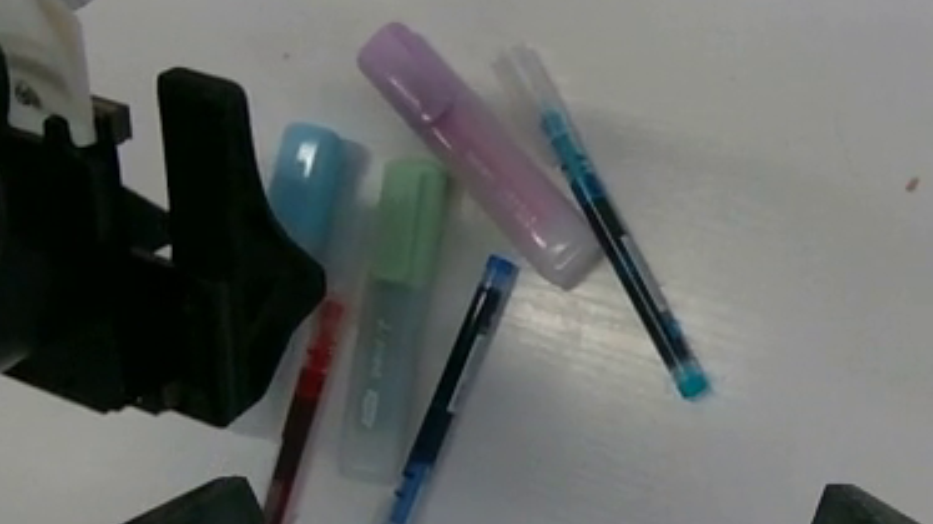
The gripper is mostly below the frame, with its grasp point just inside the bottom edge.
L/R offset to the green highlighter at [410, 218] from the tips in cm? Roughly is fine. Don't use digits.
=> Left: five centimetres.
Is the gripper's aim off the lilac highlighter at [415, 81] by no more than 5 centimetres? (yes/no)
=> No.
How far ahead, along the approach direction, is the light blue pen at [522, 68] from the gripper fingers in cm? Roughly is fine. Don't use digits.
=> Twenty-three centimetres.
